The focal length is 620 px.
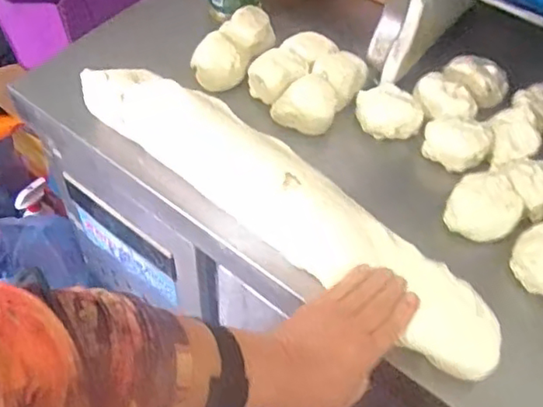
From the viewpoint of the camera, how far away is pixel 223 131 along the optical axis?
0.625 m

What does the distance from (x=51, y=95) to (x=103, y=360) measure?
0.454 metres

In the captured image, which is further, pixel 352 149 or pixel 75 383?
pixel 352 149

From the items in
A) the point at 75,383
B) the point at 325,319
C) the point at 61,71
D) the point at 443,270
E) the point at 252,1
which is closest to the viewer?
the point at 75,383

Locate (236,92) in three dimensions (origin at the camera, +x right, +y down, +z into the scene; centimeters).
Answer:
(-4.3, -13.6, 75.1)

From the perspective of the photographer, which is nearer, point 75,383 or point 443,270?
point 75,383

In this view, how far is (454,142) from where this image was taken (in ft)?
2.178

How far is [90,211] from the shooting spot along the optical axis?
82.2cm

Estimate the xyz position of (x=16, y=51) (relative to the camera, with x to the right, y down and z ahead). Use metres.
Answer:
(-0.387, -0.231, 0.929)

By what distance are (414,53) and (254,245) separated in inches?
12.06

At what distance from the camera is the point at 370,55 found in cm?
71.0

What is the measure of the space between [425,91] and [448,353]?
311mm

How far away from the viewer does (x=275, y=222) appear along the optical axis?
596 mm

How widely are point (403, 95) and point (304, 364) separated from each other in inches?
14.27

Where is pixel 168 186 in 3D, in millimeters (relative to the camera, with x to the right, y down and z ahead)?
(-107, -17, 641)

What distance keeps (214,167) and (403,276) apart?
8.42 inches

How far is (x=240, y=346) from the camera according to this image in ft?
1.470

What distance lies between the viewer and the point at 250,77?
28.41 inches

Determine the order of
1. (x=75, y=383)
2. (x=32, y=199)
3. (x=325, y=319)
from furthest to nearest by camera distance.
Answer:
(x=32, y=199) > (x=325, y=319) > (x=75, y=383)

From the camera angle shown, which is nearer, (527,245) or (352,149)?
(527,245)

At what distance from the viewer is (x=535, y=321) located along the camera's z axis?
593 millimetres

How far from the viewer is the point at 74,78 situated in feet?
2.276

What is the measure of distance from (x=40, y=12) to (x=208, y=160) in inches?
15.55
